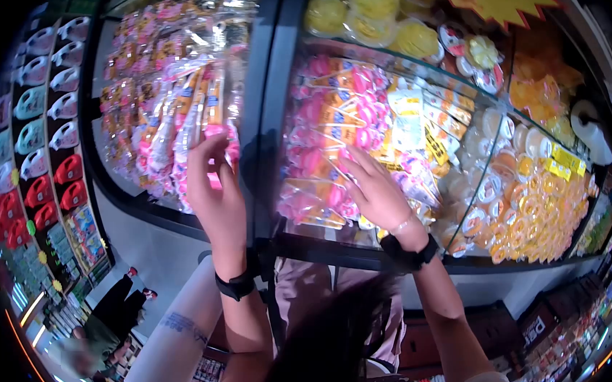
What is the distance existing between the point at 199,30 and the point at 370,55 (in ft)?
1.14

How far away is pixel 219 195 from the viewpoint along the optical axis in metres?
0.22

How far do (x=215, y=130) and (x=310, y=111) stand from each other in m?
0.18

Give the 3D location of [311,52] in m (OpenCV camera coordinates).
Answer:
(0.009, -0.281, 0.390)

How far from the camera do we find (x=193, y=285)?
0.33 meters

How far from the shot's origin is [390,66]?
15.81 inches

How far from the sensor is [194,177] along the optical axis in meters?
0.21

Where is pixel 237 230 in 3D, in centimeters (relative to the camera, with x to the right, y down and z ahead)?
(-7.6, 4.4, 23.8)

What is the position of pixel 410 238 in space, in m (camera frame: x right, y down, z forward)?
(0.150, 0.069, 0.290)

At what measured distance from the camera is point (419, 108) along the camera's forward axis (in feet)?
1.22

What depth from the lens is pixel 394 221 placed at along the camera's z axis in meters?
0.30

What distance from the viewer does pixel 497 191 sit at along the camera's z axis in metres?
0.34

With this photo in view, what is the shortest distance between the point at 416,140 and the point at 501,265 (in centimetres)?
46.2

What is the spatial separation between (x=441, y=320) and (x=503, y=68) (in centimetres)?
46.4

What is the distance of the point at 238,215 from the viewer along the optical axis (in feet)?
0.77

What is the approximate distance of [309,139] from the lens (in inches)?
17.91
